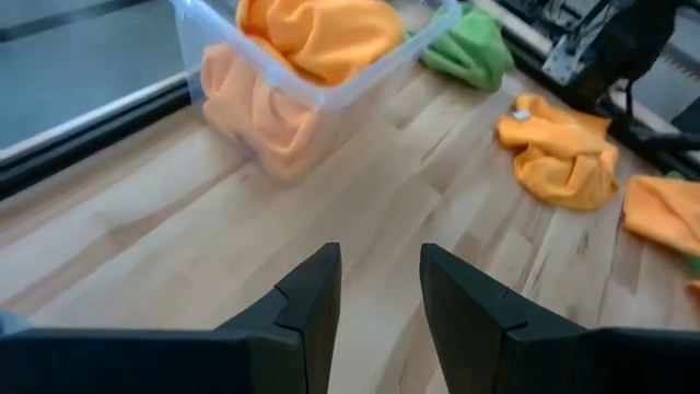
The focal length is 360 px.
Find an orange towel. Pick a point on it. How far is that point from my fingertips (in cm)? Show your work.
Where the fingertips would meet: at (385, 262), depth ≈ 11.0 cm
Orange towel: at (567, 160), depth ≈ 48.3 cm
Ahead = object depth - fingertip depth = 48.3 - 11.0 = 37.3 cm
Right of the fingertips ≈ 28.4 cm
Down from the fingertips ≈ -7.4 cm
Total distance = √(ahead² + right² + down²) = √(37.3² + 28.4² + (-7.4)²) = 47.5 cm
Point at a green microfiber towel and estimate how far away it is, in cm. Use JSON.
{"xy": [676, 176], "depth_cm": 59.4}
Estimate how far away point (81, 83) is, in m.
1.351
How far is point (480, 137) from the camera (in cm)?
50.9
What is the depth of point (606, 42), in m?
0.550
